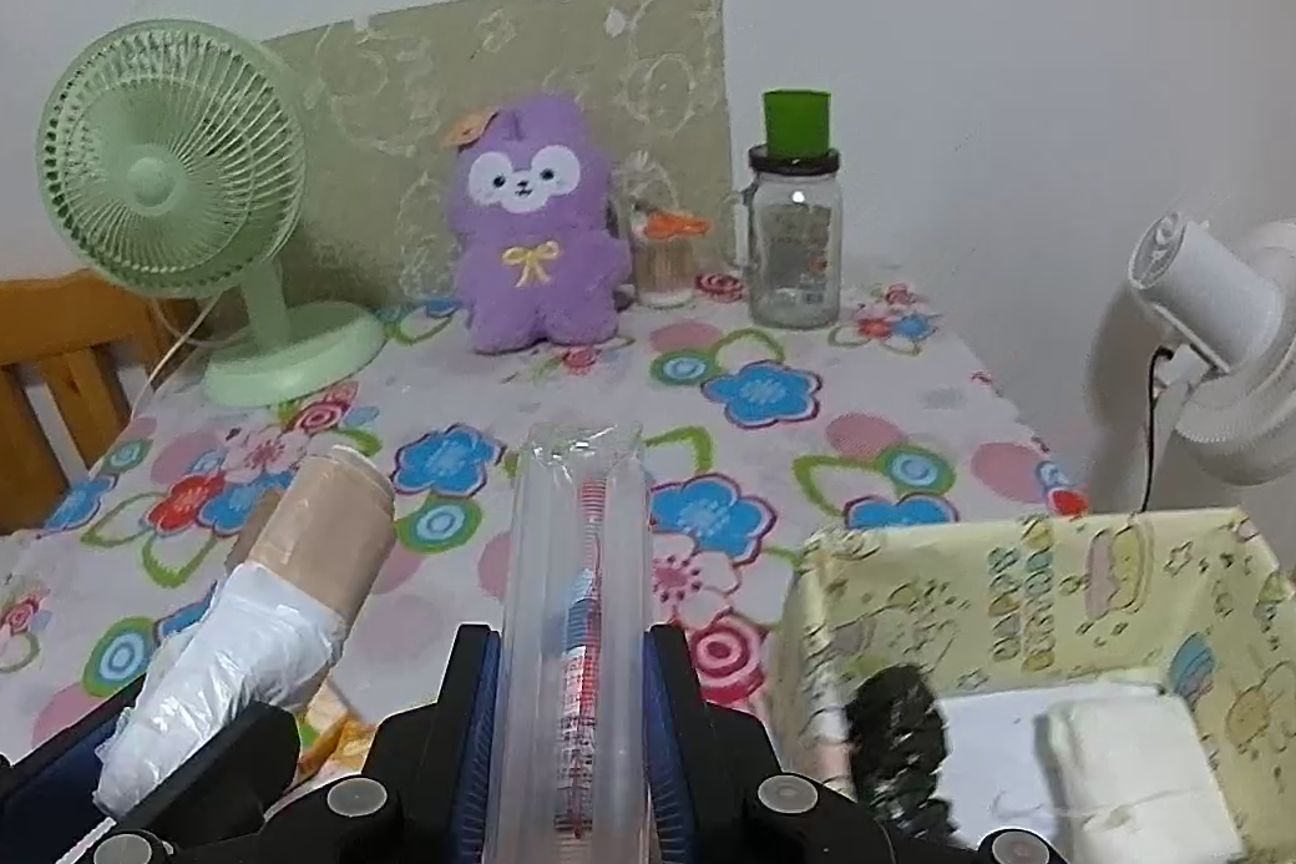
Question: Hey, how wide's the purple plush in metres? Leave out the unit.
Answer: 0.125

Question: hey which is further back, the purple plush or the yellow patterned box
Answer: purple plush

